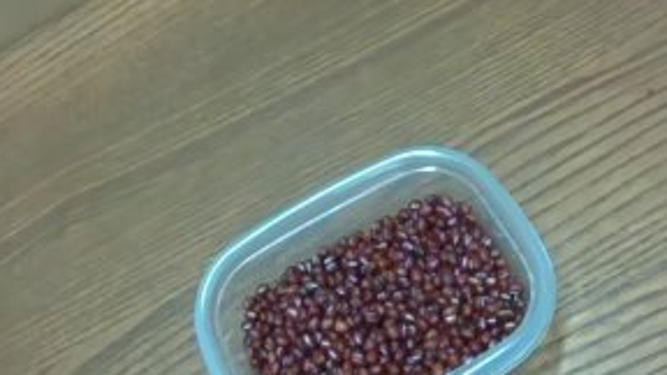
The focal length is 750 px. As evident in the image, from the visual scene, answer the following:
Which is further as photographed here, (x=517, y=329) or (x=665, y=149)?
(x=665, y=149)

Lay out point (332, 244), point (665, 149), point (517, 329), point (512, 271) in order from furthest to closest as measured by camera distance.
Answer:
1. point (665, 149)
2. point (332, 244)
3. point (512, 271)
4. point (517, 329)

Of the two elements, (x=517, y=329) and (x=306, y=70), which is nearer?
(x=517, y=329)

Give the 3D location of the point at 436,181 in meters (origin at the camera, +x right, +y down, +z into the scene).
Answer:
(0.051, -0.002, 0.376)

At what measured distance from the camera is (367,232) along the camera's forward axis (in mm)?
388

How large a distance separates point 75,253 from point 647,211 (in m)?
0.341

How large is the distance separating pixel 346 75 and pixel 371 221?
133 mm

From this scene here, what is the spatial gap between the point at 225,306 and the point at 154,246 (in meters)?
0.115

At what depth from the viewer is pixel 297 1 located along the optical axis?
0.522 m

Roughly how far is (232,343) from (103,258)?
0.144 m

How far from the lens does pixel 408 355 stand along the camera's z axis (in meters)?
0.348

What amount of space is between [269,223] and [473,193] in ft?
0.327

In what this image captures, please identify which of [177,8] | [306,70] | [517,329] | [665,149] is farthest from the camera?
[177,8]

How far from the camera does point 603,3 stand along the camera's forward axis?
46.7 centimetres

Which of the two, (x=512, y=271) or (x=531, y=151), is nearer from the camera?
(x=512, y=271)

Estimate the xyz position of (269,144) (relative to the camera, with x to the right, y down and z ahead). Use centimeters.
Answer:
(-4.0, -2.6, 47.7)

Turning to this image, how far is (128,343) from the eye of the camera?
1.439 feet

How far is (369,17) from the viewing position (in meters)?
0.502

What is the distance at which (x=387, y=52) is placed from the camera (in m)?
0.487

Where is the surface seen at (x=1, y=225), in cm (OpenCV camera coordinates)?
(-22.3, 2.6, 49.7)

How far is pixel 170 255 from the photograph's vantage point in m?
0.458

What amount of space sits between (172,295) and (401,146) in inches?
6.44

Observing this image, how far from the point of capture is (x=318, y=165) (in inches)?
18.22
